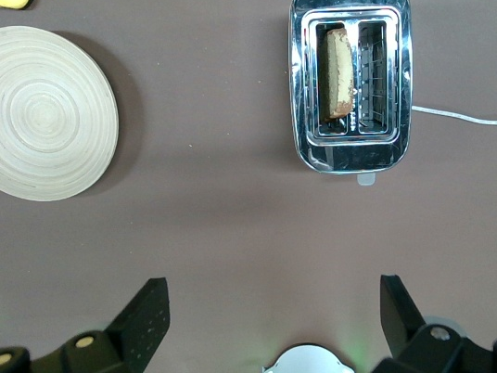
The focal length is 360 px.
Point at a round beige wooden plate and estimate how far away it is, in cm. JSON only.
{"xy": [58, 109], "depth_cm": 63.4}
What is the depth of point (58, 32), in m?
0.63
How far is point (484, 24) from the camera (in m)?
0.60
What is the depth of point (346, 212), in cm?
67.1
